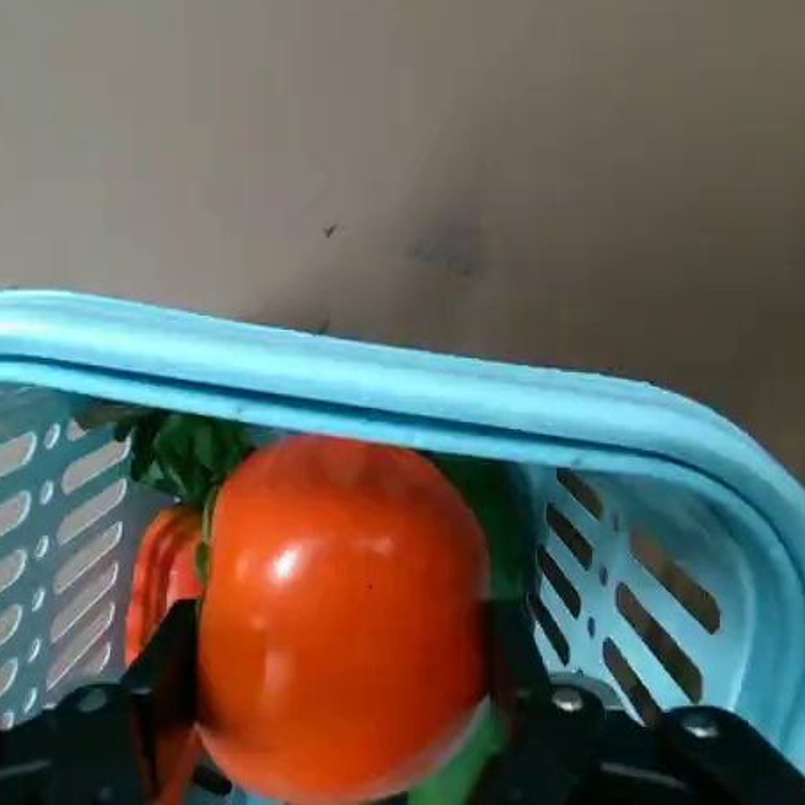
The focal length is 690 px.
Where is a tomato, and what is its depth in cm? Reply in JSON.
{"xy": [341, 632], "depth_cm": 12.1}
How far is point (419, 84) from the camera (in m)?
0.243
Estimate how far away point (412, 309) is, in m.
0.257
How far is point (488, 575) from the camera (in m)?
0.144
